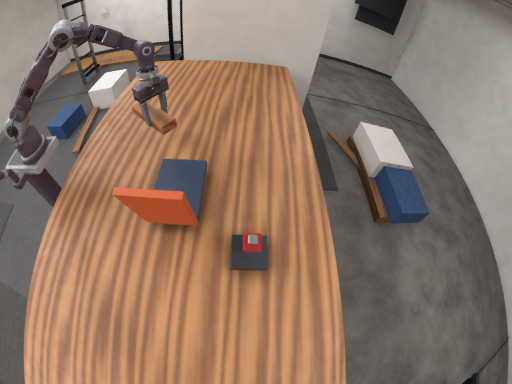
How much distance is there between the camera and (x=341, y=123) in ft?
7.861

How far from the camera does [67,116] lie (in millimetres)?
1673

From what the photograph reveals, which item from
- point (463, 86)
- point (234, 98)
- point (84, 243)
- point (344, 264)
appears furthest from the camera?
point (463, 86)

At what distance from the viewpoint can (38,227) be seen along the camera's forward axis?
1161 millimetres

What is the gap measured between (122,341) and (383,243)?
1829mm

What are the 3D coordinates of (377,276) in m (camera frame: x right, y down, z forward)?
(0.934, 0.650, 1.369)

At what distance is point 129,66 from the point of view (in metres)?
2.805

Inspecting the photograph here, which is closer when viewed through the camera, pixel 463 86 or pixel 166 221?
pixel 166 221

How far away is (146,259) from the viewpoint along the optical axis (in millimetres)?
543

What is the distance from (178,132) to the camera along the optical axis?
84.5 cm

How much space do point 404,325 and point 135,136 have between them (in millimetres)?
2134

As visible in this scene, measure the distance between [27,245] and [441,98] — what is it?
6.108 metres

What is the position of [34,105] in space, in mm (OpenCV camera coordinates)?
(-4031, -1574, 2126)

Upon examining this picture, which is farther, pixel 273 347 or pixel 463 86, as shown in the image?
pixel 463 86

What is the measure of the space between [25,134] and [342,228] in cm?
192.3

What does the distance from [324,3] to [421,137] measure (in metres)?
2.755

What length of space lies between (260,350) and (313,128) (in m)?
2.179

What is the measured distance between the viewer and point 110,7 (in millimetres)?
2470

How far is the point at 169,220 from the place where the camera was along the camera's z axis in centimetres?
54.5

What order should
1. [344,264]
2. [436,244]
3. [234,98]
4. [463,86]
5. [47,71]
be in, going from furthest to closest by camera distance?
1. [463,86]
2. [436,244]
3. [344,264]
4. [234,98]
5. [47,71]

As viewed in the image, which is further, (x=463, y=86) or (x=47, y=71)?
(x=463, y=86)

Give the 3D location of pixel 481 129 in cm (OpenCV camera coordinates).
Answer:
(350.5, -97.1, 186.8)

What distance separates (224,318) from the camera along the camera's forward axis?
0.487m
